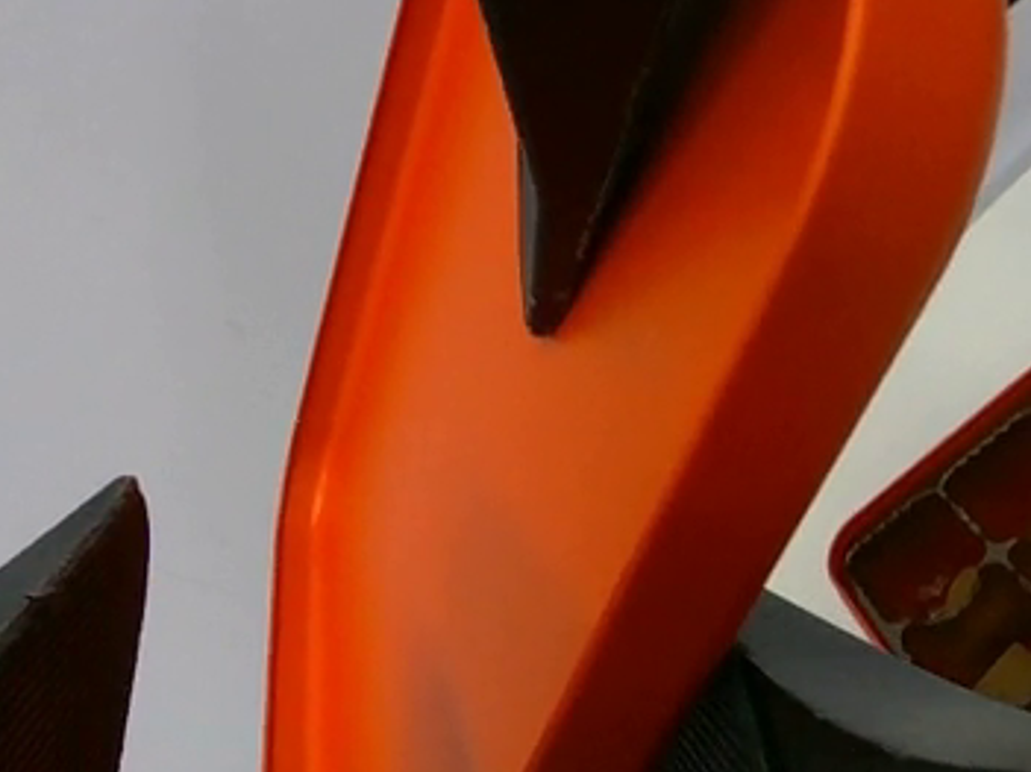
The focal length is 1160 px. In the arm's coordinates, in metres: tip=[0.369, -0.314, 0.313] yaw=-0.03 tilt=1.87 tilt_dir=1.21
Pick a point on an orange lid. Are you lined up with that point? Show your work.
Orange lid: at (538, 526)
Going straight down, the gripper lands at: (459, 598)
Gap right in the image ≈ 0.020 m
Gap up in the image ≈ -0.015 m (as if seen from straight overhead; perspective puts the point's pixel above the landing spot)
Image right, in the arm's axes = (cos(yaw), sin(yaw)) = (cos(-0.03), sin(-0.03)) = (1.000, -0.030)
Image up, in the arm's axes = (-sin(yaw), cos(yaw)) = (0.030, 1.000)
Move = gap right × image right + gap up × image up = 0.020 × (1.000, -0.030) + (-0.015) × (0.030, 1.000) = (0.020, -0.016) m
Goal = tip + move = (0.369, -0.314) + (0.020, -0.016) = (0.389, -0.330) m
Length of the move = √(0.020² + (-0.016)²) = 0.026 m
Lined up (within 0.02 m)? 0.026 ≥ 0.02, so no
